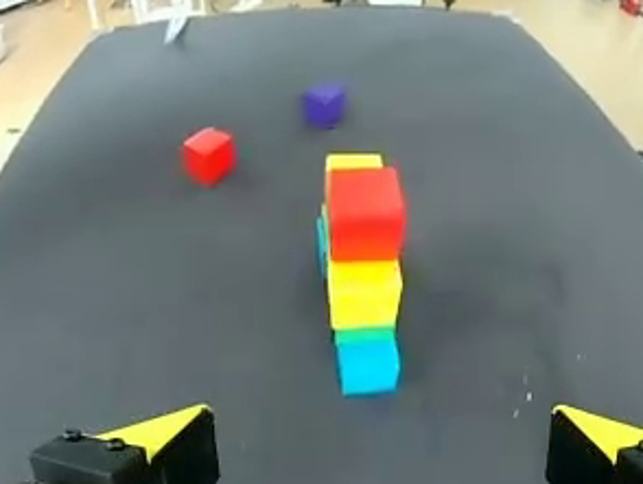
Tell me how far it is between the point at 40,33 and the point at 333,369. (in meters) 3.778 meters
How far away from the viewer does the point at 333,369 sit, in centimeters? Close to 26.0 centimeters.
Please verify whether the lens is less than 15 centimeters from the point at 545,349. no
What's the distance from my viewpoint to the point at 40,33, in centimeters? I'd say 282.2 centimeters.
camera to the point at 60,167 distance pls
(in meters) Around 0.403 meters.
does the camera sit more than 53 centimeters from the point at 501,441 no
